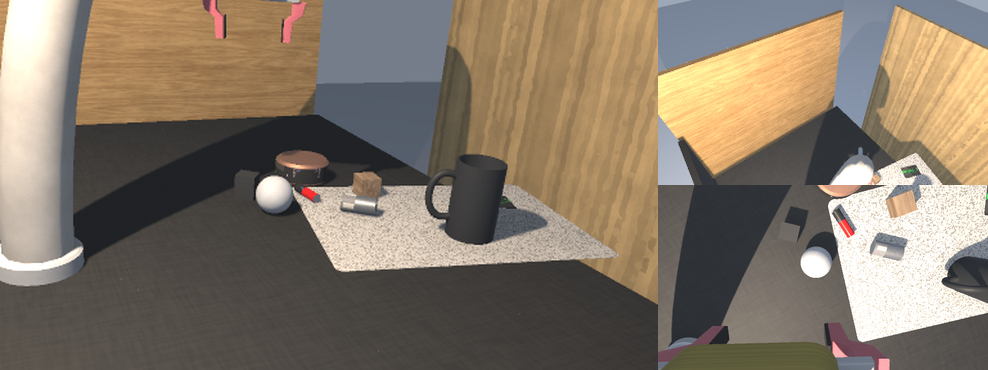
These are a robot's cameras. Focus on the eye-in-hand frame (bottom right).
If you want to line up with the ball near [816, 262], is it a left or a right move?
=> right
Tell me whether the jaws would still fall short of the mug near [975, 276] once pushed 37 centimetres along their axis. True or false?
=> false
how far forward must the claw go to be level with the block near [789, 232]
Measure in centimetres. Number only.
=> 20.1
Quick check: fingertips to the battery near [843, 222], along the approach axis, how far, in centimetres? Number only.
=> 22.4
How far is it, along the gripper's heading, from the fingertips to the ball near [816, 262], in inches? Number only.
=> 7.3
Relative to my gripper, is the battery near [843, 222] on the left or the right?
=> right
